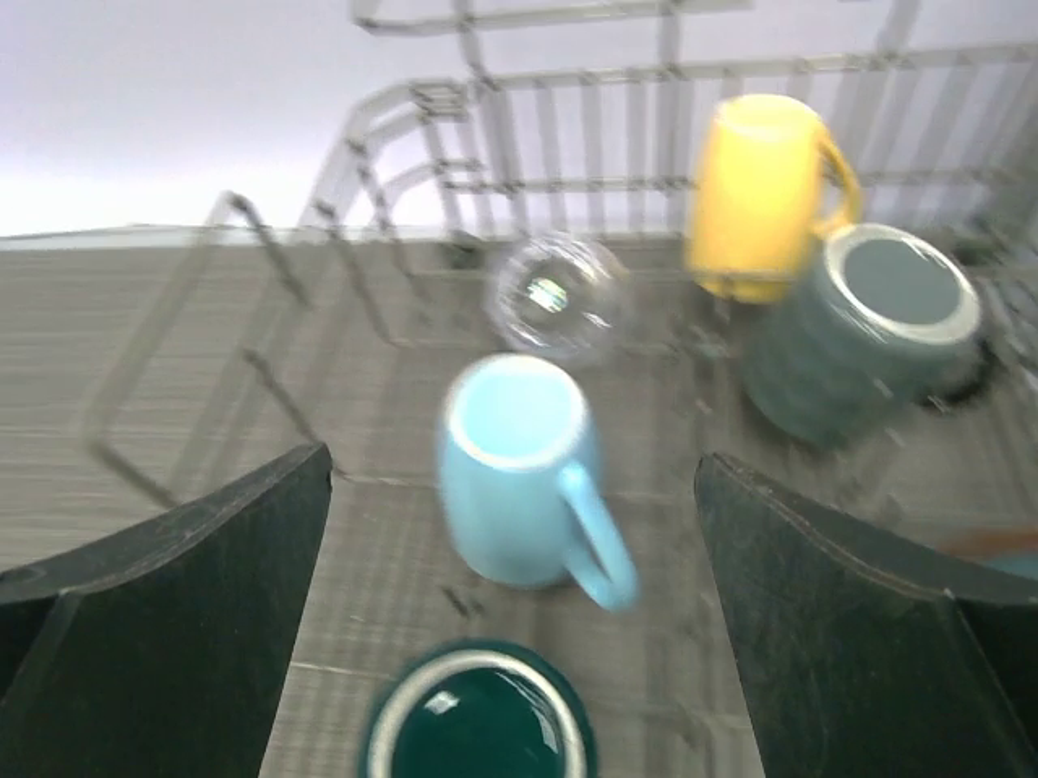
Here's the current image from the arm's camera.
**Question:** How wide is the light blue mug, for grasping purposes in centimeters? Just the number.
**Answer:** 7.7

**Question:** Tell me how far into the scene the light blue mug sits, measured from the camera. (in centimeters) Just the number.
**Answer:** 28.0

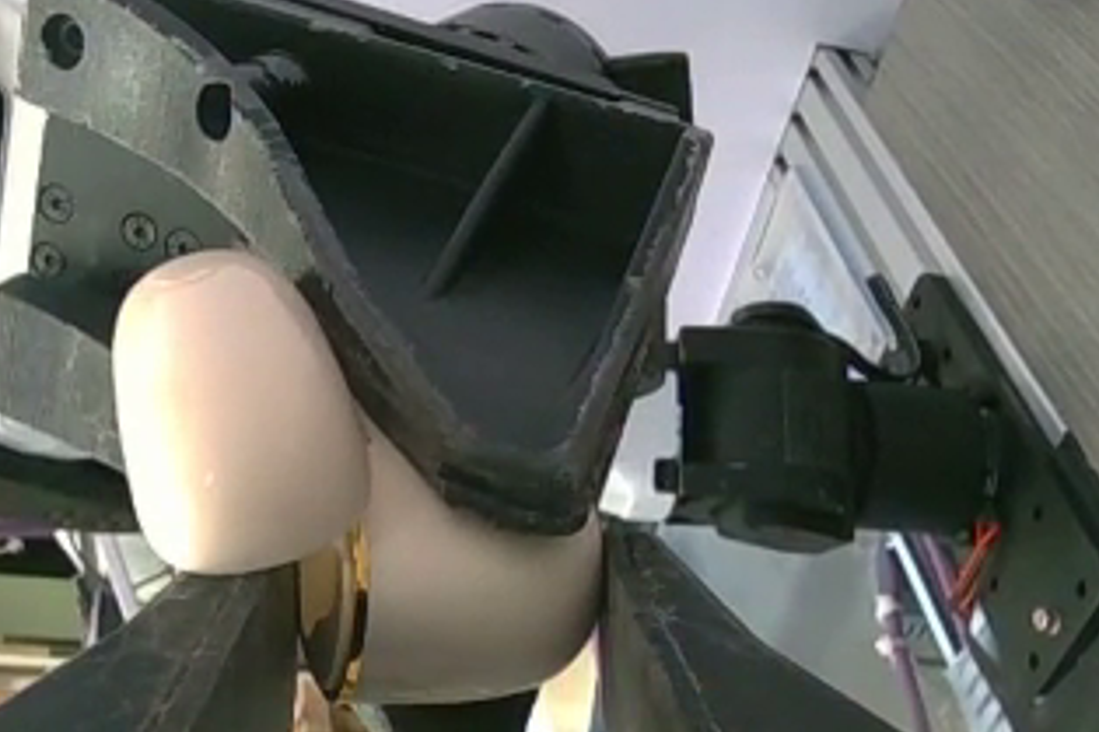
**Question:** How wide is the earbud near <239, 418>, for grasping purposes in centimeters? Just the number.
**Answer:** 2.2

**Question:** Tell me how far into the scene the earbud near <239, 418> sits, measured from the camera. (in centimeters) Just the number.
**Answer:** 12.5

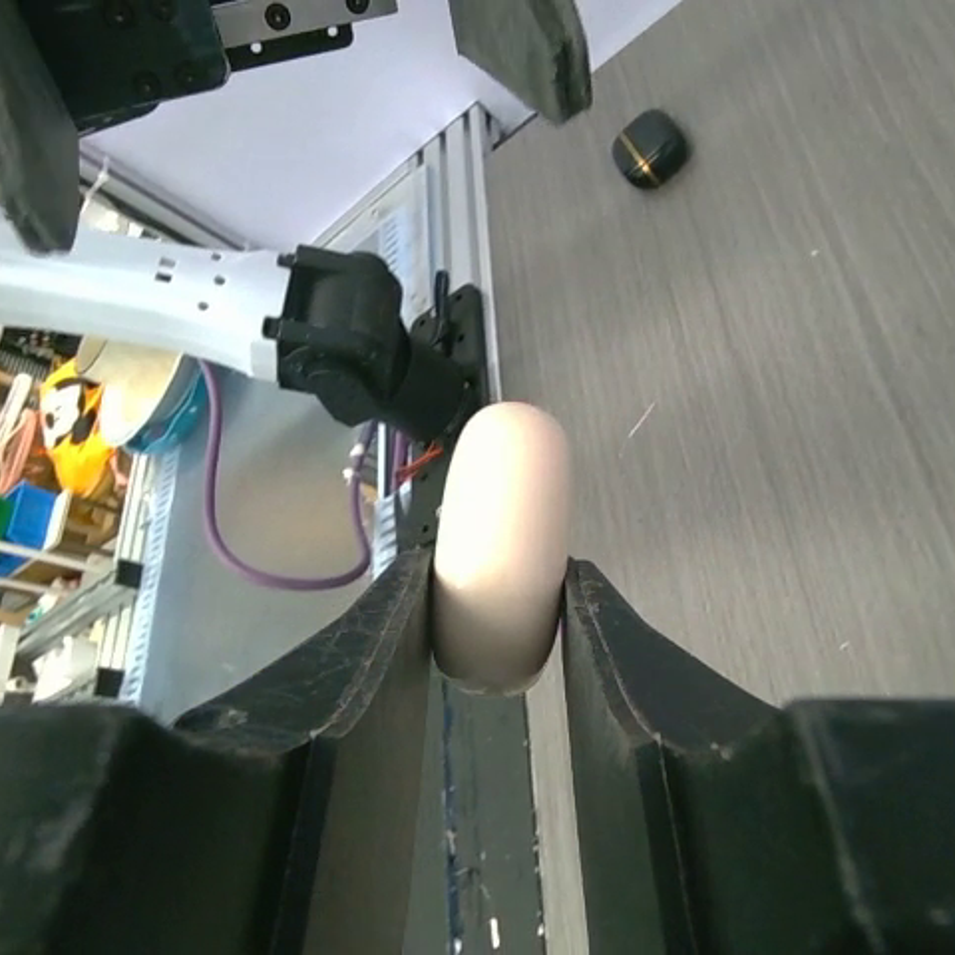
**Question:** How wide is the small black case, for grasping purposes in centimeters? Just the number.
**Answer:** 4.5

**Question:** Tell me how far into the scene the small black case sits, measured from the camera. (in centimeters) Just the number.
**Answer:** 48.1

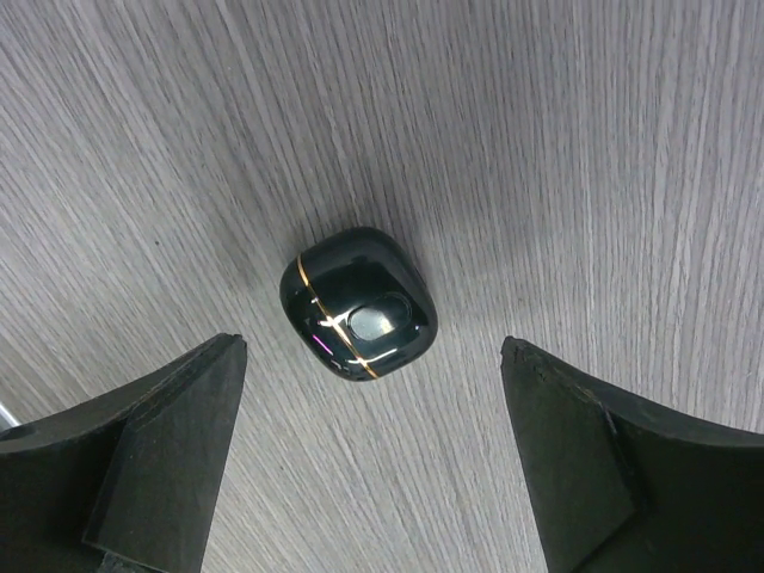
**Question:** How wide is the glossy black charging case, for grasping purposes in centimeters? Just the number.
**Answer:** 4.4

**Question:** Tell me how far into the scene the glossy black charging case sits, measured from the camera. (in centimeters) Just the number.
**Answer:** 14.6

